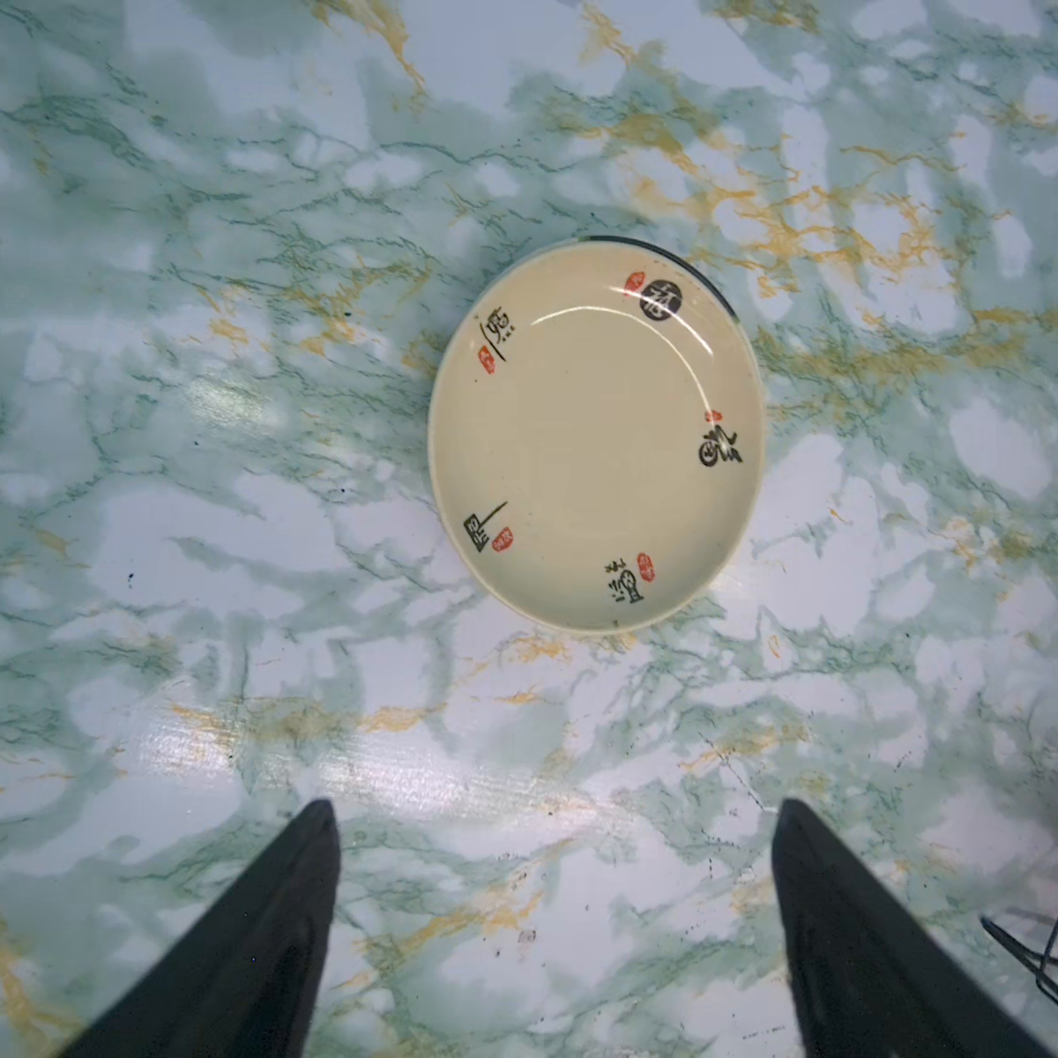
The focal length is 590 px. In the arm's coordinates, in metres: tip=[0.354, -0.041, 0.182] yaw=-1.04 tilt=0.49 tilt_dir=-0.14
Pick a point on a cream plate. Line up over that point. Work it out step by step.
Cream plate: at (592, 433)
Going straight down, the gripper lands at: (420, 588)
Offset right in the image ≈ 0.077 m
Offset up in the image ≈ 0.062 m
Image right, in the arm's axes = (cos(yaw), sin(yaw)) = (cos(-1.04), sin(-1.04)) = (0.506, -0.862)
Image up, in the arm's axes = (-sin(yaw), cos(yaw)) = (0.862, 0.506)
Move = offset right × image right + offset up × image up = 0.077 × (0.506, -0.862) + 0.062 × (0.862, 0.506) = (0.092, -0.035) m
Target = tip + move = (0.354, -0.041) + (0.092, -0.035) = (0.446, -0.076) m
Length of the move = √(0.092² + (-0.035)²) = 0.098 m
Lined up before the move (within 0.02 m)? 0.098 ≥ 0.02, so no
